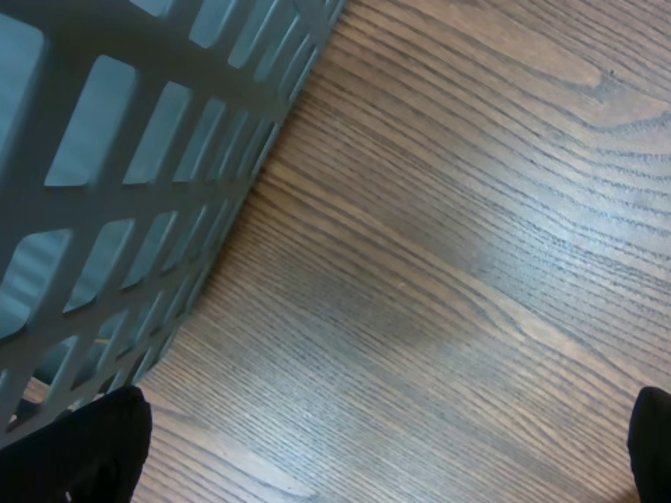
gap between jaw tips and the grey basket at (196, 76)?

94 millimeters

